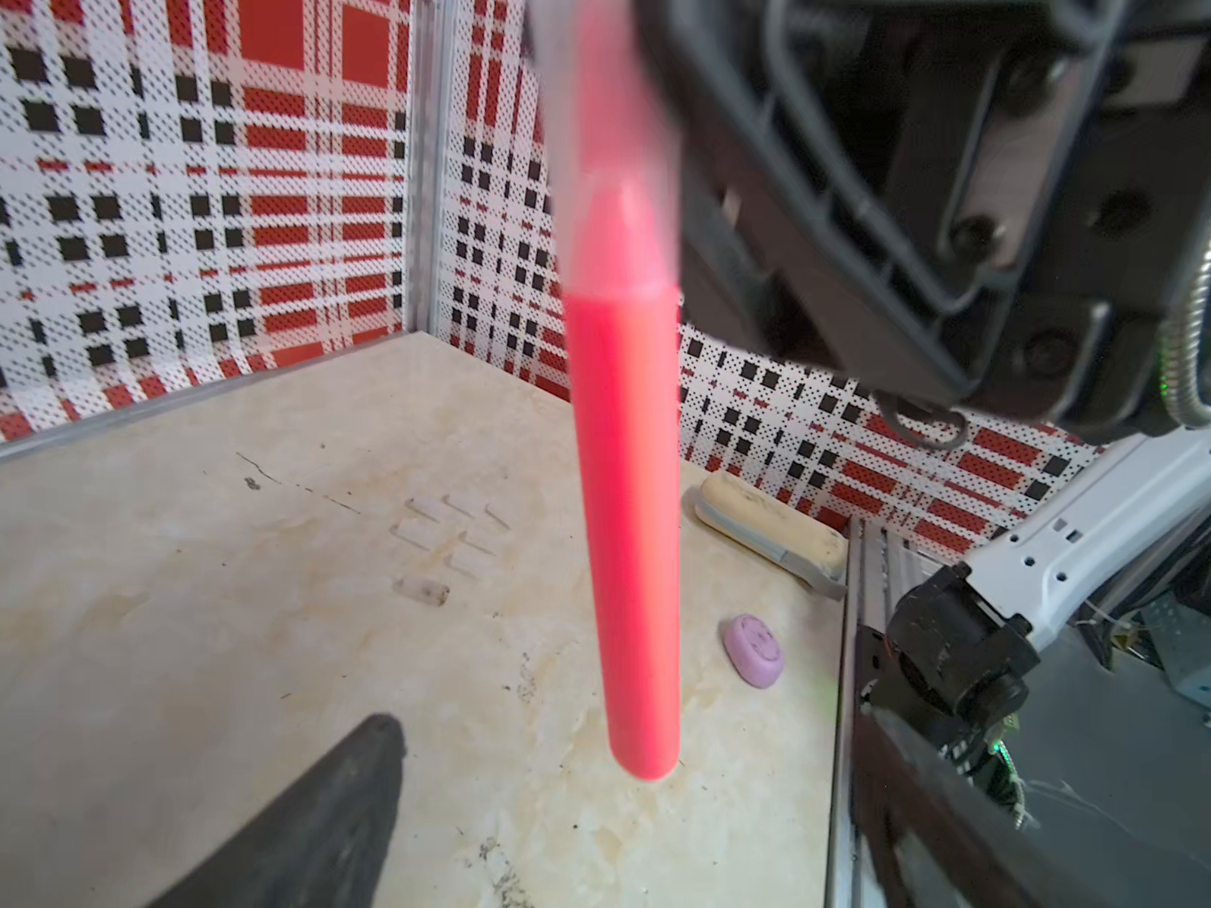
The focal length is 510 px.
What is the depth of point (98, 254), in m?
0.479
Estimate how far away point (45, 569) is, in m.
0.361
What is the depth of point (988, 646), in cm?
33.8
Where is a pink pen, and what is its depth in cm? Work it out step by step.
Position in the image: (635, 435)
Edges: (571, 392), (677, 380)
Apparent size = √((677 - 571)² + (392 - 380)²) = 107 px
Physical size ≈ 1.4 cm
Depth = focal length × physical size / apparent size = 510 × 1.4 / 107 = 6.7 cm
